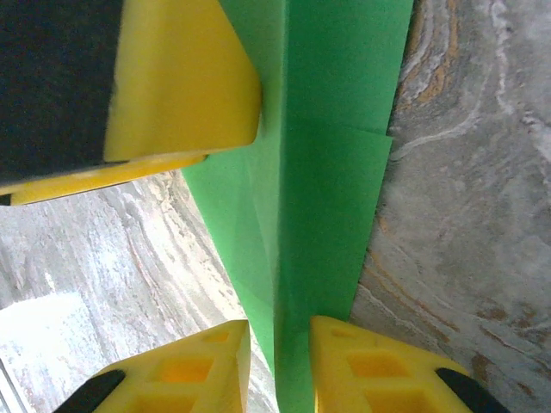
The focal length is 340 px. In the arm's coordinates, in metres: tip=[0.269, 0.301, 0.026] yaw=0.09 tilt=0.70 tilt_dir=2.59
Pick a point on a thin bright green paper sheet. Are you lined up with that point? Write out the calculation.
Thin bright green paper sheet: at (287, 201)
Going straight down, the gripper lands at: (290, 327)
Gap right in the image: about 0.001 m
Gap up in the image: about 0.036 m
Image right, in the arm's axes = (cos(yaw), sin(yaw)) = (cos(0.09), sin(0.09)) = (0.996, 0.090)
Image up, in the arm's axes = (-sin(yaw), cos(yaw)) = (-0.090, 0.996)
Move = gap right * image right + gap up * image up = 0.001 * (0.996, 0.090) + 0.036 * (-0.090, 0.996) = (-0.002, 0.036) m
Goal = tip + move = (0.269, 0.301) + (-0.002, 0.036) = (0.267, 0.337) m
Length of the move = sqrt((-0.002)^2 + 0.036^2) = 0.036 m
Lined up (within 0.02 m)? 0.036 >= 0.02, so no
